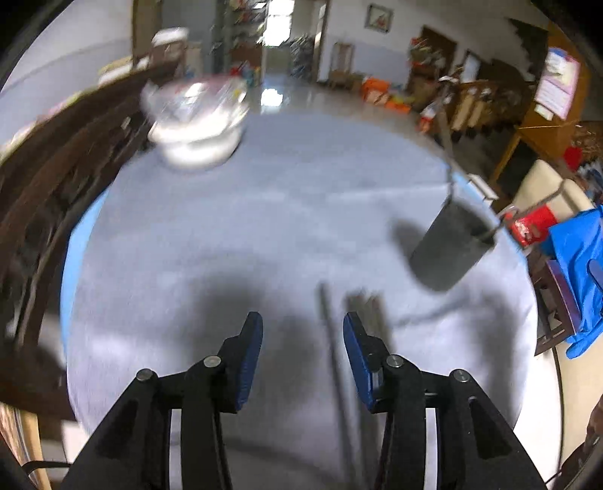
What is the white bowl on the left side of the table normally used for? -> A bowl is normally used for holding or serving food.
Tell me how much more distant the spot at pixel (324,66) is than the grey worktop near (233,226). A rough figure will do. -> 2.73 m.
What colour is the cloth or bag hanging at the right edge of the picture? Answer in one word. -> Blue
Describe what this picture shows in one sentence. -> A black two-fingered gripper reaches over a grey-covered table holding a white bowl, a dark cup-shaped container and some thin stick-like items, with a cluttered room behind it.
